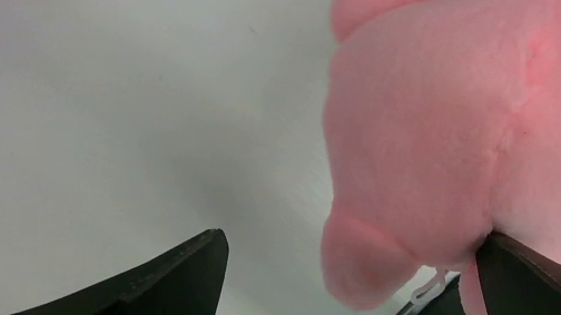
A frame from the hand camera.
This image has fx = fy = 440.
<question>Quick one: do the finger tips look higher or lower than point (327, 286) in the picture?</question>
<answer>higher</answer>
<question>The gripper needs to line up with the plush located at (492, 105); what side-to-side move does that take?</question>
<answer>4.2 cm to the right</answer>
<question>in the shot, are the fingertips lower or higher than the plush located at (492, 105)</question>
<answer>lower</answer>
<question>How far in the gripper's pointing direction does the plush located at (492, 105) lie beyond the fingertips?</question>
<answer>1.9 cm</answer>
